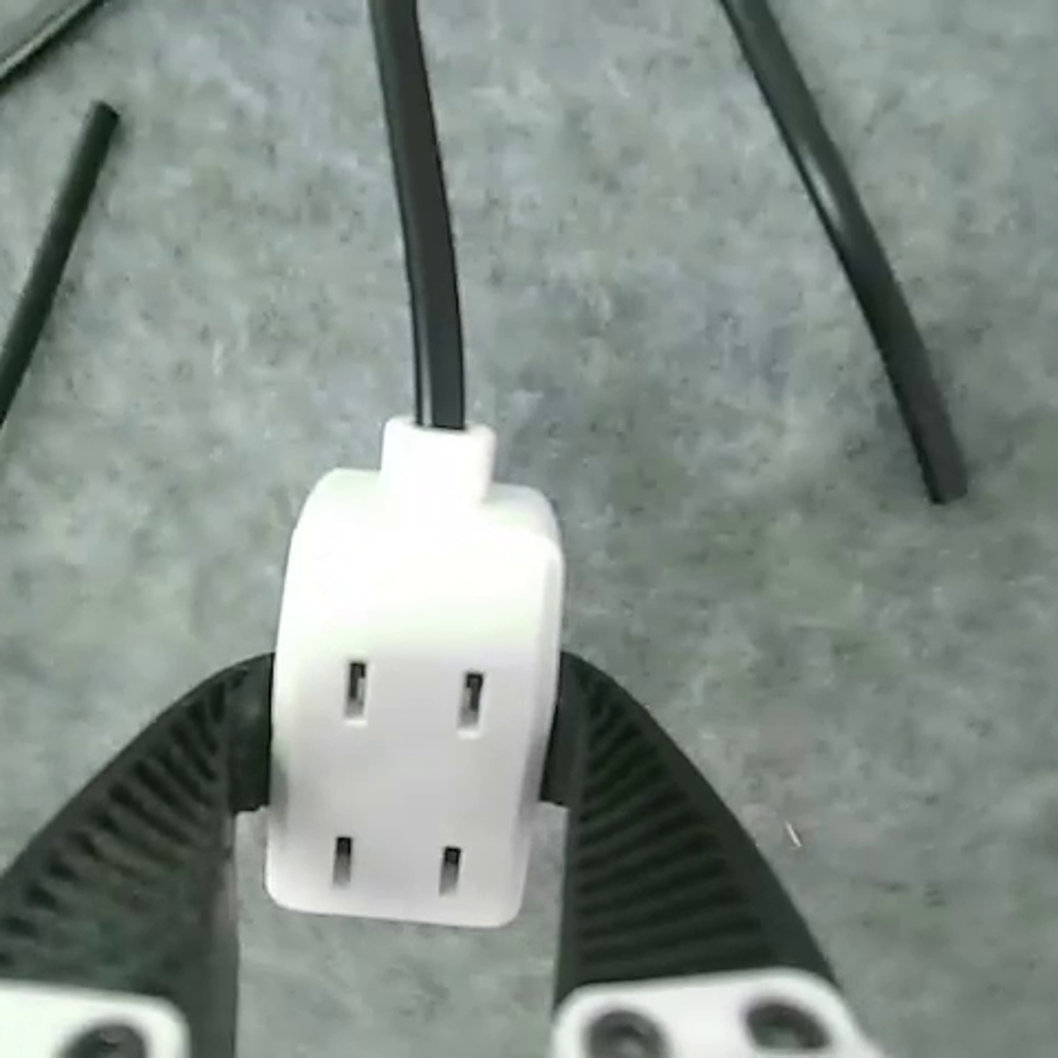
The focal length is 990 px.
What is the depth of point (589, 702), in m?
0.12
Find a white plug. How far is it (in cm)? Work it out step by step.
Pixel: (426, 567)
Edges: (393, 917), (437, 430)
Size in the image = √((437 - 393)² + (917 - 430)²) = 489 px
True size ≈ 5.8 cm
Distance from the camera = focal length · true size / size in the image = 990 · 5.8 / 489 = 11.7 cm
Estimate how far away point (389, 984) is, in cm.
16.2
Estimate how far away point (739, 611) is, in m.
0.15
